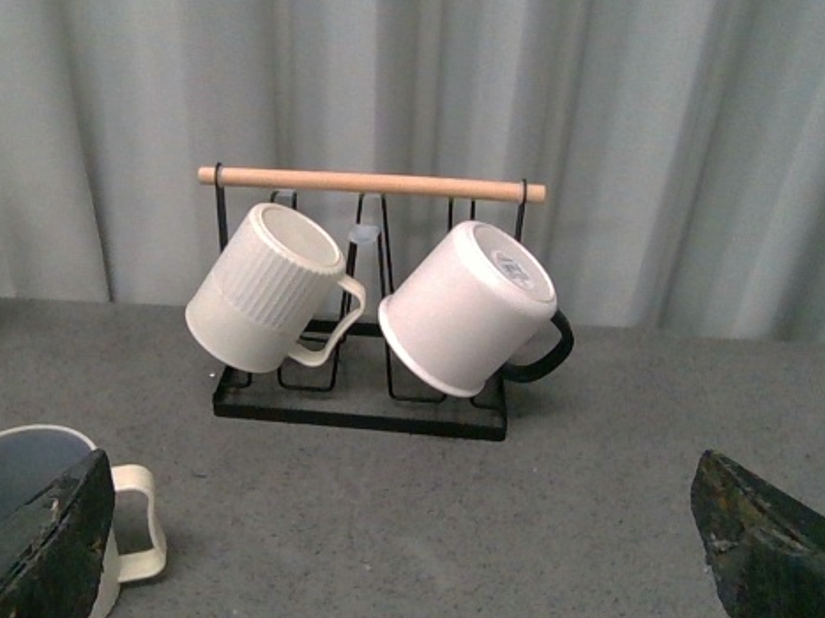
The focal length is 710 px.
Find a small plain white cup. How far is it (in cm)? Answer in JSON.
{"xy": [477, 297], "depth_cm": 43.9}
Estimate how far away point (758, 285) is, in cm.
64.2
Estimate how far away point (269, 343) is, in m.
0.494
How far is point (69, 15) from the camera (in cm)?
58.3
